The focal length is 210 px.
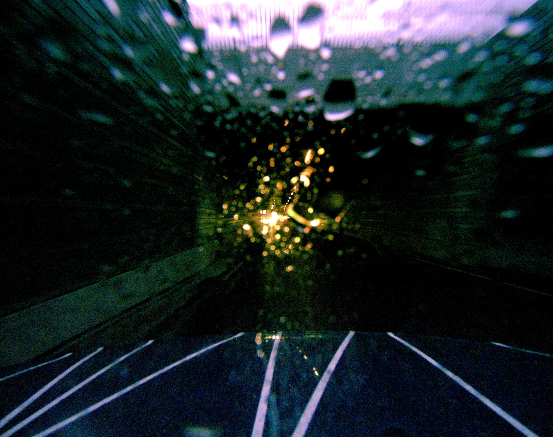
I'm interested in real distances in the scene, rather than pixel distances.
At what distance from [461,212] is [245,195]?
12933mm

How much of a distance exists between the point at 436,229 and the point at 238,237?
1014cm

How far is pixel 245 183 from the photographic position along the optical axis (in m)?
16.5

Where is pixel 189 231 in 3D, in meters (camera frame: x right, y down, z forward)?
(-2.32, 0.35, 5.77)

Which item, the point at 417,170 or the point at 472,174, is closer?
the point at 472,174

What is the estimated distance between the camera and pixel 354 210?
55.4 feet

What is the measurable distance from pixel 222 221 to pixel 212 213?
172 centimetres

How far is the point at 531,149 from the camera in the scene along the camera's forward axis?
5054mm

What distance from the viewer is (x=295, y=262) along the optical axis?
8275 millimetres

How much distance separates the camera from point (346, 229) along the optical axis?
18.9 meters

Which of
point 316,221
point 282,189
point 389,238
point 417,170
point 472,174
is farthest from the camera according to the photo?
point 316,221

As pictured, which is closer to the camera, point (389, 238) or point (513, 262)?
point (513, 262)

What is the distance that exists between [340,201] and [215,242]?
1521 centimetres

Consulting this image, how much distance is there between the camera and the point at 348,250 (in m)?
11.0

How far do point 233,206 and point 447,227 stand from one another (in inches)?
384

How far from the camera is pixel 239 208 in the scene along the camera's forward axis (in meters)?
14.1

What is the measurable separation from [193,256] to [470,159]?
335 inches

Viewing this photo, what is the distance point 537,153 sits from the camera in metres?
4.93

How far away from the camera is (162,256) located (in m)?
4.51

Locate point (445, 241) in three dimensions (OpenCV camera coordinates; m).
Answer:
(5.75, 0.79, 7.21)

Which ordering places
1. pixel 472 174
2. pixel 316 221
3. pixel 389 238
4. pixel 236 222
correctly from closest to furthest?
pixel 472 174, pixel 389 238, pixel 236 222, pixel 316 221

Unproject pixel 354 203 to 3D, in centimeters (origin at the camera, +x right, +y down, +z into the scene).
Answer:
(613, -116, 1691)

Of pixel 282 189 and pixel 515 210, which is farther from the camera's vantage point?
pixel 282 189
